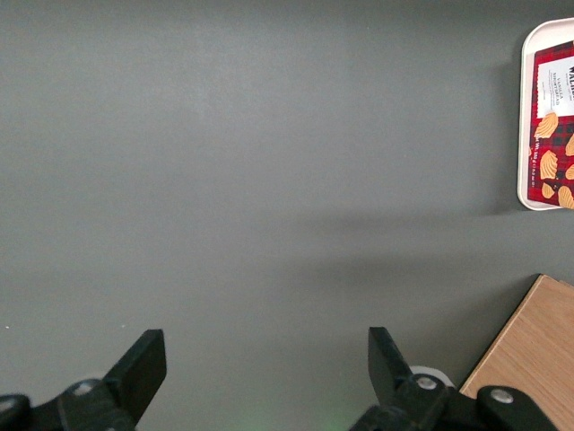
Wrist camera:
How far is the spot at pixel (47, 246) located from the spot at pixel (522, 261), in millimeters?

The estimated distance from the spot at pixel (522, 261) to the spot at pixel (47, 246) is 777 millimeters.

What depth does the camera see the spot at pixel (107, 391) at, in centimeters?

The spot at pixel (107, 391) is at a depth of 10.3 centimeters.

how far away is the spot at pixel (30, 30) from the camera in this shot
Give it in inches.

In camera coordinates, the spot at pixel (30, 30) has a depth of 19.3 inches.

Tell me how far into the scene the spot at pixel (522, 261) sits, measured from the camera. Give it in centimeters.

In camera coordinates, the spot at pixel (522, 261) has a depth of 56.2 centimeters.

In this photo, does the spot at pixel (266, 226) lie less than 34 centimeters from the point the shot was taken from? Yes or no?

No.

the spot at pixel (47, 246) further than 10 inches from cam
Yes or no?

Yes.

